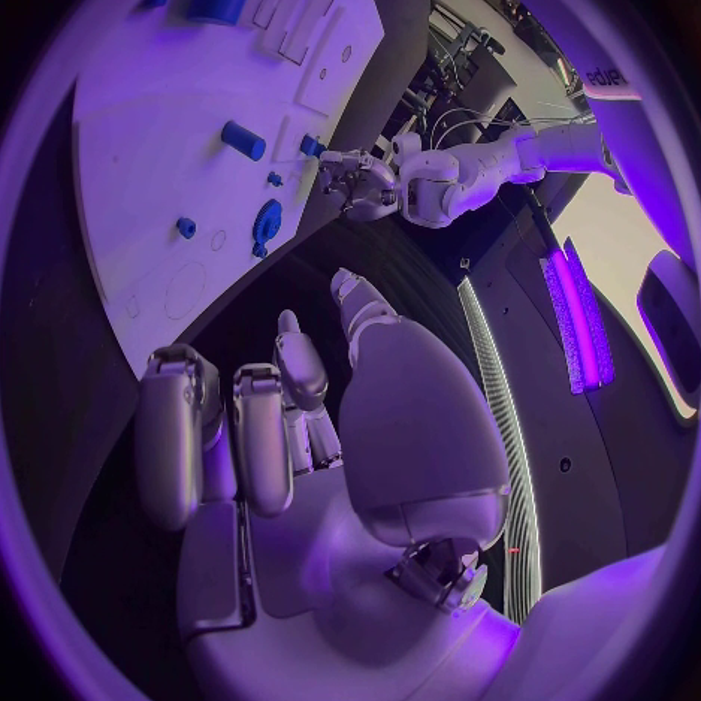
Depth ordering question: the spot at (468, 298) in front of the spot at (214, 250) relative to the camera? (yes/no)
no

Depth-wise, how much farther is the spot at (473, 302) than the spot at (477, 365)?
The depth of the spot at (473, 302) exceeds that of the spot at (477, 365) by 56 cm.

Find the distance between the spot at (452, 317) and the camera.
In camera coordinates, the spot at (452, 317) has a depth of 222 cm.

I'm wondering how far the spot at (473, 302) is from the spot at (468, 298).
A straight line from the spot at (468, 298) to the spot at (473, 302) would be 16 cm long.

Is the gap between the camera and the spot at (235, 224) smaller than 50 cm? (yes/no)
yes

